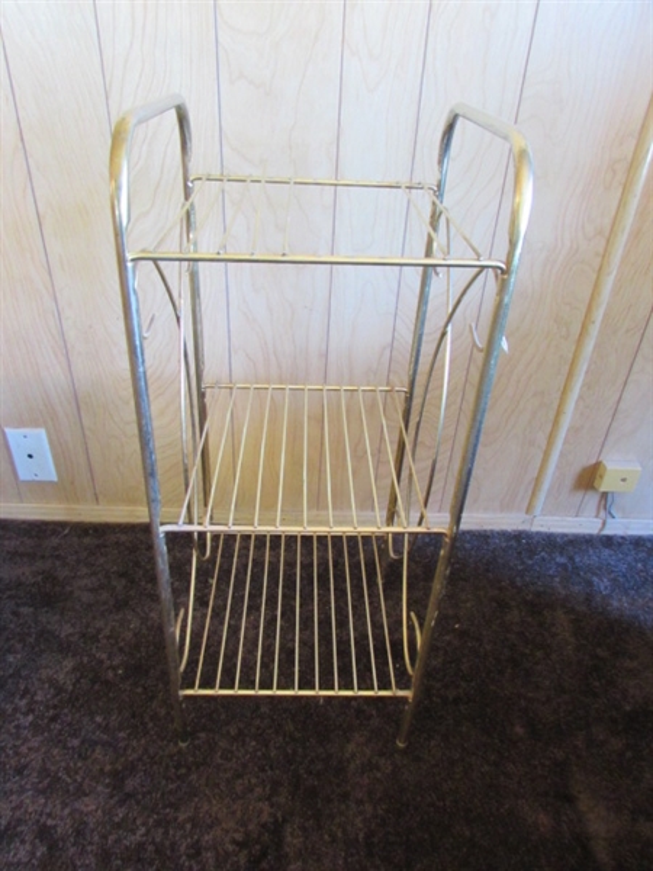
Quick question, how long is the bottom wire shelf at 296,616? (in metres) A rough figure will do.
0.32
